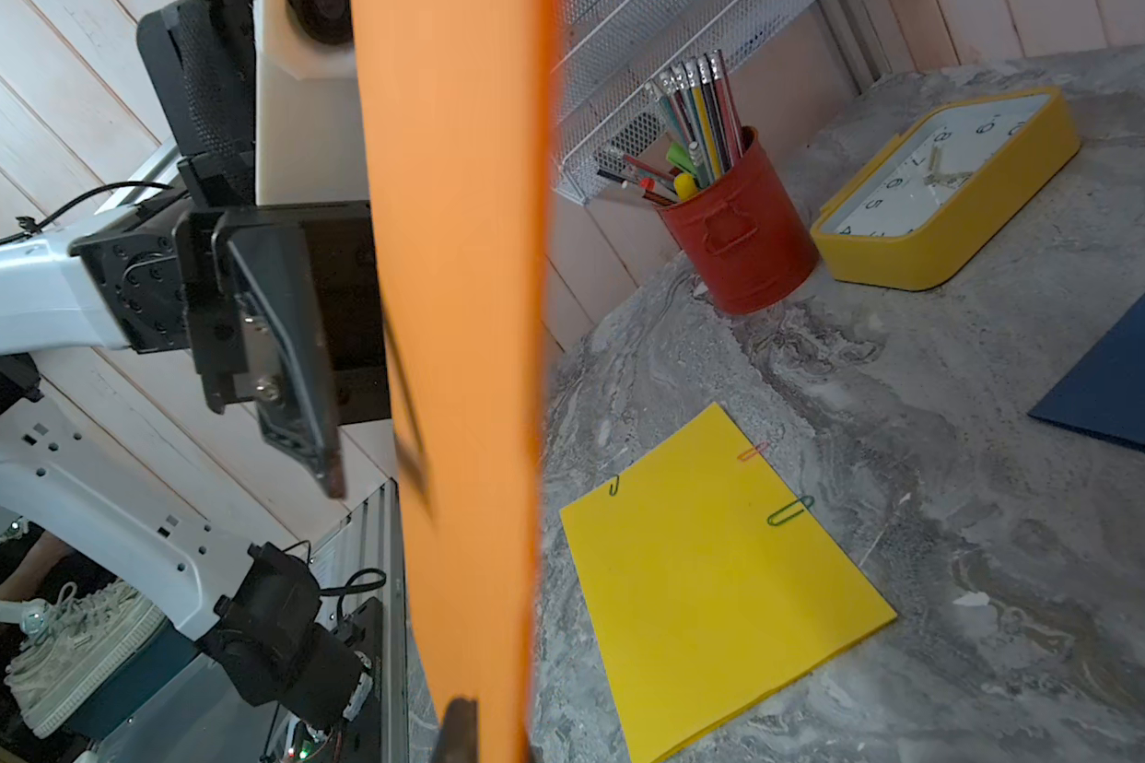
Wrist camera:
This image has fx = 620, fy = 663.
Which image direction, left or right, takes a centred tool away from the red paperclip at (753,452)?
left
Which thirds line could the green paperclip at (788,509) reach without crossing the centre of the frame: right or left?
right
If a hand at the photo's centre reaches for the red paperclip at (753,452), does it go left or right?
right
